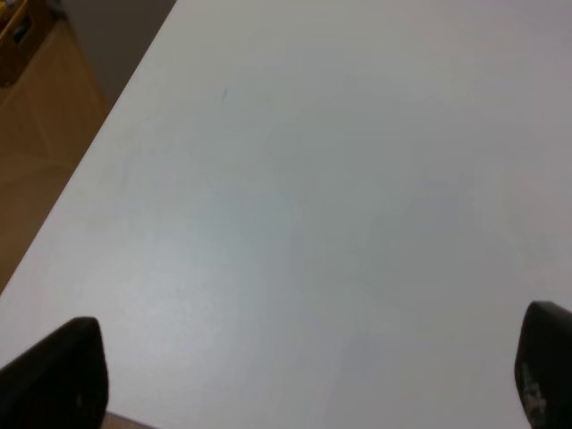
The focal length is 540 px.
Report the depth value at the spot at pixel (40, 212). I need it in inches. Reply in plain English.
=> In this image, the depth of the spot at pixel (40, 212) is roughly 50.9 in.
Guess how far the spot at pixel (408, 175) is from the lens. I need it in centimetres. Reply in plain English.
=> The spot at pixel (408, 175) lies at roughly 41.2 cm from the camera.
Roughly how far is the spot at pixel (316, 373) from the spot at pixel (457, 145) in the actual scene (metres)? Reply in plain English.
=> In the real scene, the spot at pixel (316, 373) and the spot at pixel (457, 145) are separated by 0.210 m, point to point.
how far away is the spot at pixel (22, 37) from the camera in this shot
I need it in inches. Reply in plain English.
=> Seen from the camera, the spot at pixel (22, 37) lies at a depth of 59.8 in.
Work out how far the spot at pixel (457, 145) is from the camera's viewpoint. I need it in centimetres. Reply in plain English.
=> From where the picture was taken, the spot at pixel (457, 145) is about 42.7 cm away.
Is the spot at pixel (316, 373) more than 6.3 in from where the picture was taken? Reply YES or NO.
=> YES
